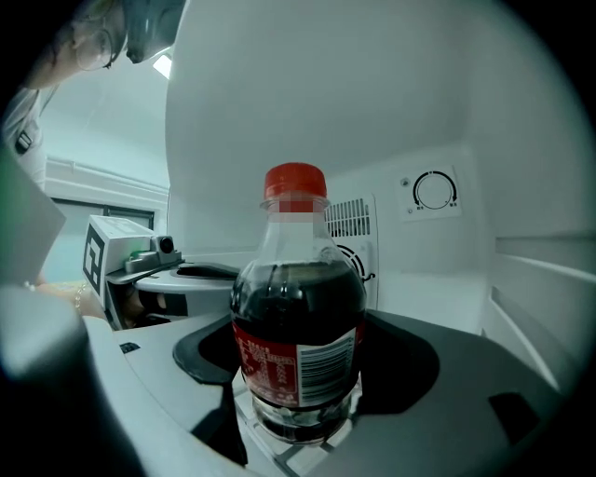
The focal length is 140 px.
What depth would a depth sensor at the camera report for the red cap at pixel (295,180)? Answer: Approximately 0.09 m.
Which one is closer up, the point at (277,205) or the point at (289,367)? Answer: The point at (289,367).
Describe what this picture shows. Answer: A bottle of dark drink with a red cap stands between dark gripper pads inside a pale, fridge-like compartment, with a person and another device at the left.
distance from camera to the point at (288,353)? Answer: Approximately 0.07 m.
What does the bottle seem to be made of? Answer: Clear plastic
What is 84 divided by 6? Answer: 84 divided by 6 is 14.
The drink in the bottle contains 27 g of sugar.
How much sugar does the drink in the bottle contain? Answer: The drink contains 27 g of sugar.
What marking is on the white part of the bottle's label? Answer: It has a barcode made of dark parallel lines.
